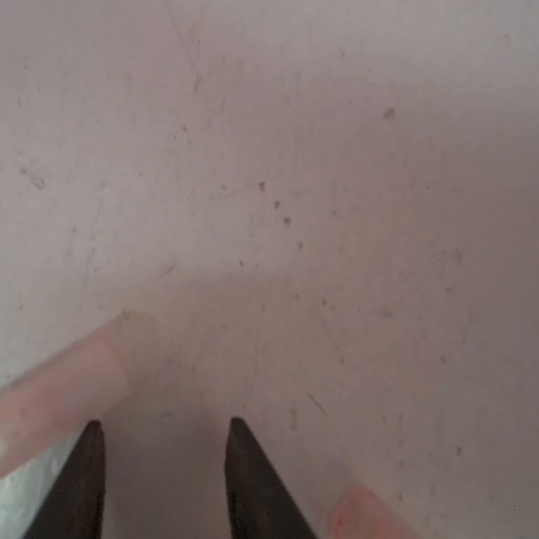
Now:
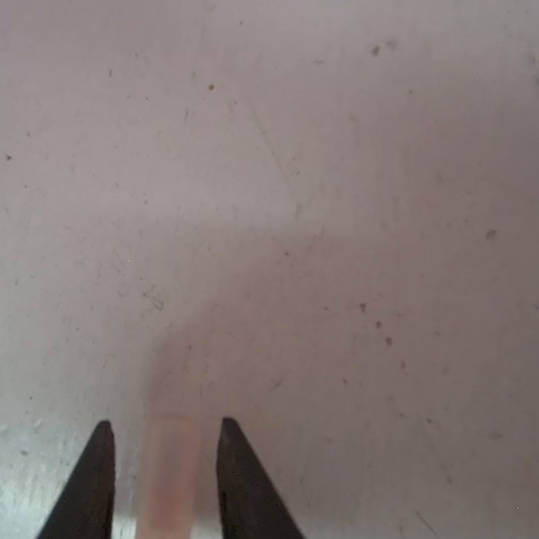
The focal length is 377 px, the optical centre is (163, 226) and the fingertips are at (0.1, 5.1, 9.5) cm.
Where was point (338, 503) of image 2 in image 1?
[231, 390]
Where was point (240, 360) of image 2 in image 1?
[131, 242]
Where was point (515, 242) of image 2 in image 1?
[412, 122]
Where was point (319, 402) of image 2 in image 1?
[215, 286]
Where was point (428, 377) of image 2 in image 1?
[324, 258]
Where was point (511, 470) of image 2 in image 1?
[400, 347]
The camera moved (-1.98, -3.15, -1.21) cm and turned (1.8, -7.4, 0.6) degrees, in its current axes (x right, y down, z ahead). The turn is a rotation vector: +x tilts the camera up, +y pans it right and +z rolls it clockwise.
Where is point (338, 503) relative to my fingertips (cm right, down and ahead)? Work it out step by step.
Match in image 1: (231, 390)
Lens distortion: small, but non-square pixels can throw off triangulation
Depth by eye ≈ 11.2 cm
Right of the camera ≈ 5.2 cm
Down from the camera ≈ 7.7 cm
From the fingertips = (right, down, depth) - fingertips = (5.2, 7.7, 11.2) - (0.1, 5.1, 9.5) = (5.1, 2.6, 1.7) cm
Between the fingers? no
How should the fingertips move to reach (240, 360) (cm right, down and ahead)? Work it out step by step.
Match in image 1: (131, 242)
Lens distortion: small
Without the rotation = (131, 242) rotated by (-1.8, 7.4, -0.6) degrees = (180, 254)
Disparity in y = 254 - 360 = -106 px
Pixels from centre = 254 - 226 = 28 px
Depth = (focal length × move down - pixels from centre × move ahead) / disparity = (377 × (-3.15) - 28 × (-1.21)) / (-106) = (-1187.55 - (-33.88)) / (-106) = -1153.67 / (-106) = 10.9 cm
Right of the camera ≈ 2.2 cm
Down from the camera ≈ 3.6 cm
From the fingertips = (right, down, depth) - fingertips = (2.2, 3.6, 10.9) - (0.1, 5.1, 9.5) = (2.1, -1.5, 1.4) cm
Between the fingers? no
